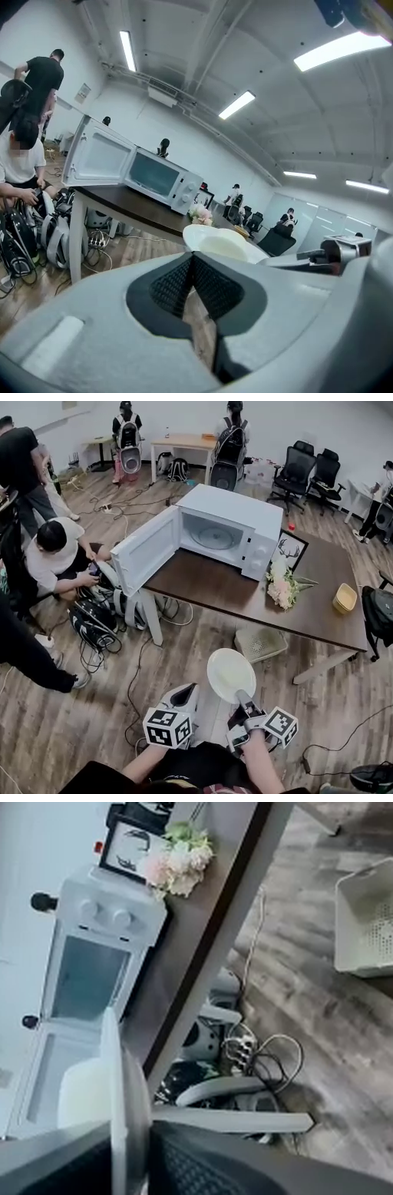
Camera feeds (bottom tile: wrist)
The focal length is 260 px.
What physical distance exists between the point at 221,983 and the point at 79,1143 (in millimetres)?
1512

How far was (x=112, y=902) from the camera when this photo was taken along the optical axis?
53.4 centimetres

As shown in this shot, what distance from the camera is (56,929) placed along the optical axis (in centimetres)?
56.9

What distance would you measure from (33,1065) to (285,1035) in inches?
42.28

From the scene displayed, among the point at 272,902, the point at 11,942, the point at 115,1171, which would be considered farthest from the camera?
the point at 11,942

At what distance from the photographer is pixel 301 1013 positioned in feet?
3.95

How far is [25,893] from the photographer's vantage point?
3.00 m

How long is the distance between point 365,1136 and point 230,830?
3.230 feet

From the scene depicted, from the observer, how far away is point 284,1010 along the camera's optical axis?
4.274 ft

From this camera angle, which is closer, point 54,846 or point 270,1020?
point 270,1020

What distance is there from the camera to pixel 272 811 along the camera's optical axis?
355 mm

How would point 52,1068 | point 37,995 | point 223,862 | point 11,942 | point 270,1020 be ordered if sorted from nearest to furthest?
1. point 223,862
2. point 52,1068
3. point 270,1020
4. point 11,942
5. point 37,995

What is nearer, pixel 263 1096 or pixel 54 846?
pixel 263 1096

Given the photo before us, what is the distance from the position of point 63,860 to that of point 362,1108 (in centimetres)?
384.9

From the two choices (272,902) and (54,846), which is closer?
(272,902)

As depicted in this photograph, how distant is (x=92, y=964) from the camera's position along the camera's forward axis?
68.2cm

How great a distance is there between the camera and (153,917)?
581 mm

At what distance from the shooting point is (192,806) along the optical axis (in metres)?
0.64

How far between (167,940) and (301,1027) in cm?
84.3

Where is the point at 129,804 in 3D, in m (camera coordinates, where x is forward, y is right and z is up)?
(2.588, -0.699, 2.277)

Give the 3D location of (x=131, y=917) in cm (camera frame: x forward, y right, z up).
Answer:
(56.6, -14.4, 18.4)

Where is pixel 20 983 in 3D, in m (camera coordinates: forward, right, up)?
(3.563, -2.771, 0.238)

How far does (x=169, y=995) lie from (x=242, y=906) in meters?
0.21
